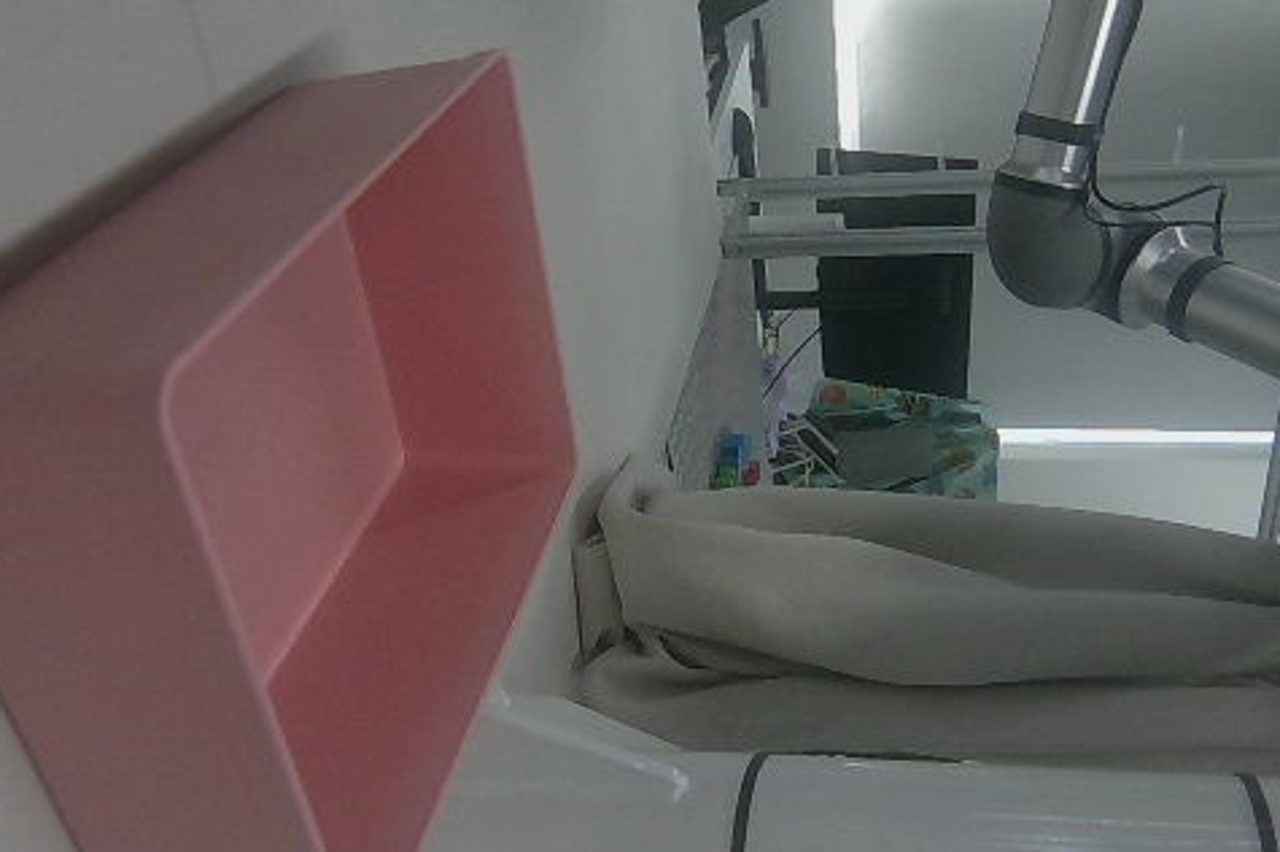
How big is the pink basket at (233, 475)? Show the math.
True size ≈ 25.5 cm
Edge pixels: (155, 187), (451, 766)
Size in pixels = √((451 - 155)² + (766 - 187)²) = 650 px
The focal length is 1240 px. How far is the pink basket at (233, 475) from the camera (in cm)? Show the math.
Depth = focal length × true size / size in pixels = 1240 × 25.5 / 650 = 48.6 cm
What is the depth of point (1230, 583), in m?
1.063
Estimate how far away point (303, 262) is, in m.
0.597
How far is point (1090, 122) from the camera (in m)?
1.212
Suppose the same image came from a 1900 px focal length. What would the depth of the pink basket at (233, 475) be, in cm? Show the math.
Depth = focal length × true size / size in pixels = 1900 × 25.5 / 650 = 74.5 cm
